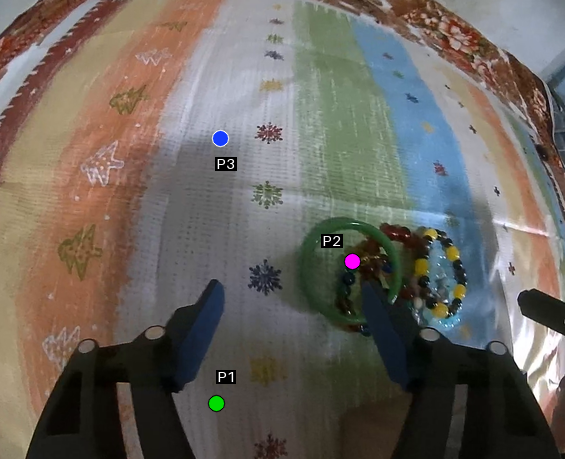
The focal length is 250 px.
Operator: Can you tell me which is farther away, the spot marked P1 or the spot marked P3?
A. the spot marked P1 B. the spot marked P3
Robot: B. the spot marked P3
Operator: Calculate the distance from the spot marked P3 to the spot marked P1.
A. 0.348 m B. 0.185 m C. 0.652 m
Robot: B. 0.185 m
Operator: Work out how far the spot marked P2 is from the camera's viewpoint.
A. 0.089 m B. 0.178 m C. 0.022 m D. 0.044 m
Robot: B. 0.178 m
